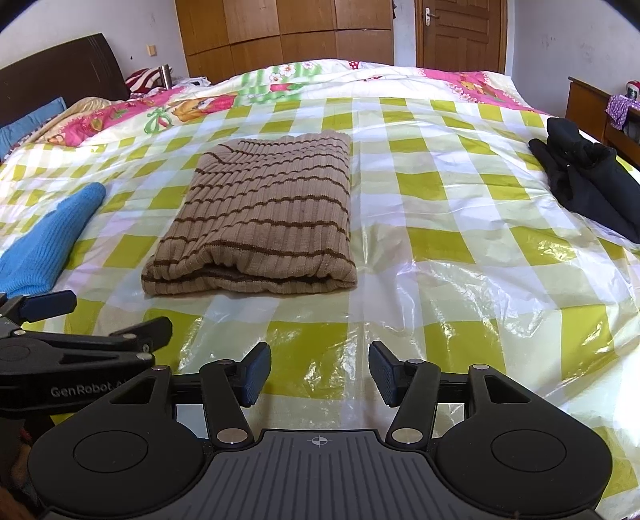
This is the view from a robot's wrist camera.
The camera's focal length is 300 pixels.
- How far is the spot at [339, 224] from me, looking through this camera?
- 24.0 cm
- How far off is the spot at [467, 177] from whoever took this picture?
- 32.2 cm
- How far is the spot at [279, 221] from where the picture was taken?
- 23.9 cm
